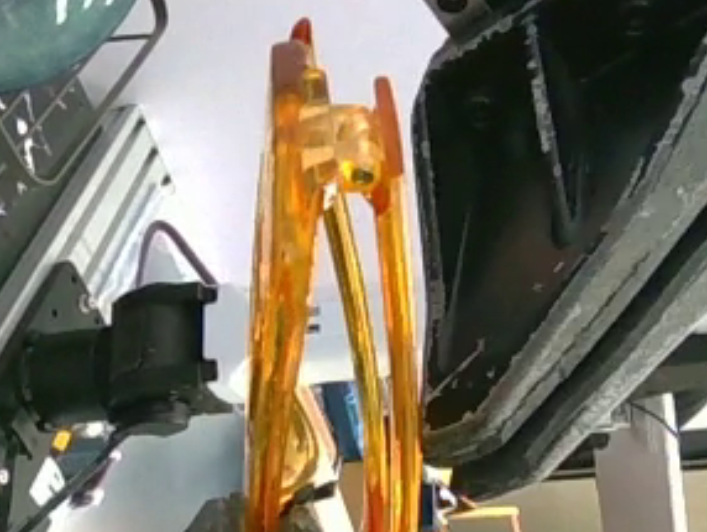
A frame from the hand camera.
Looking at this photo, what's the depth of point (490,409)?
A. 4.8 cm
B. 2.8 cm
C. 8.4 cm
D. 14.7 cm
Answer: D. 14.7 cm
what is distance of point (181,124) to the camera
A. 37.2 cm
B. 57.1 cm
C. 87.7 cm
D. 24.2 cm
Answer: C. 87.7 cm
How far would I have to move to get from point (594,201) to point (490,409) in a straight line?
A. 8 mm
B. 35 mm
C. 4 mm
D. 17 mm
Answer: B. 35 mm
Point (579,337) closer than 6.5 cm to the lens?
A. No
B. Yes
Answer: A. No
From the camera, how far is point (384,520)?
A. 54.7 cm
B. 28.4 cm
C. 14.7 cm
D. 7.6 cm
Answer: C. 14.7 cm
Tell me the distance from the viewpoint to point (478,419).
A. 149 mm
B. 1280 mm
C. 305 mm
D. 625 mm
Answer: A. 149 mm
